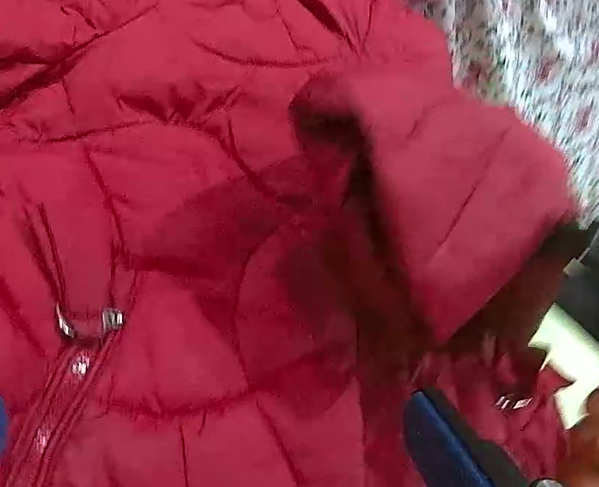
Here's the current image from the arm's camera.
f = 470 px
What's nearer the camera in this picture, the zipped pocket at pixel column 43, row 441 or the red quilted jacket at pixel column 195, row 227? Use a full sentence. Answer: Weighing the zipped pocket at pixel column 43, row 441 against the red quilted jacket at pixel column 195, row 227 for camera distance, the nearer is the zipped pocket.
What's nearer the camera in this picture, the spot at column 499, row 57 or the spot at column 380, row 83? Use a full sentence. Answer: Weighing the spot at column 499, row 57 against the spot at column 380, row 83 for camera distance, the nearer is the spot at column 380, row 83.
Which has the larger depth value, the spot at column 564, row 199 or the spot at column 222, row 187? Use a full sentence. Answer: Between the spot at column 564, row 199 and the spot at column 222, row 187, the more distant from the lens is the spot at column 222, row 187.
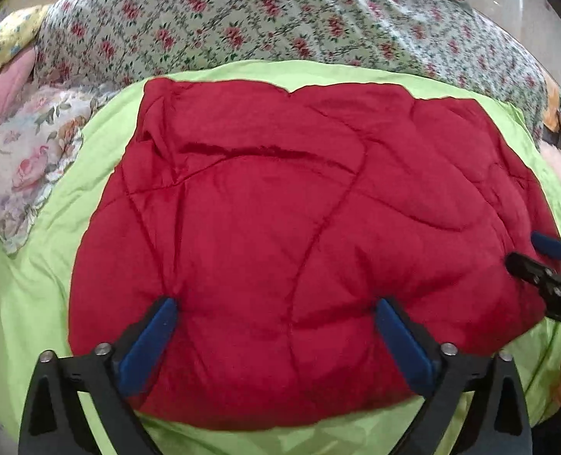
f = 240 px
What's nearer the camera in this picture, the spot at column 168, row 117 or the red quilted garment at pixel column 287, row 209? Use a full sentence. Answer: Weighing the spot at column 168, row 117 against the red quilted garment at pixel column 287, row 209 for camera distance, the nearer is the red quilted garment at pixel column 287, row 209.
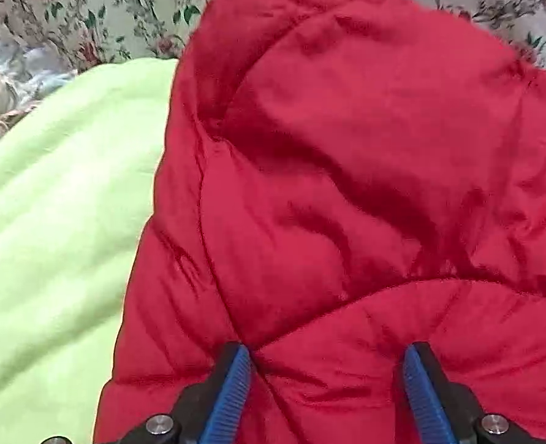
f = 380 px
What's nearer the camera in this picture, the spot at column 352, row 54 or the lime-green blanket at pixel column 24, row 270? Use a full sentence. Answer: Weighing the spot at column 352, row 54 against the lime-green blanket at pixel column 24, row 270 for camera distance, the nearer is the spot at column 352, row 54.
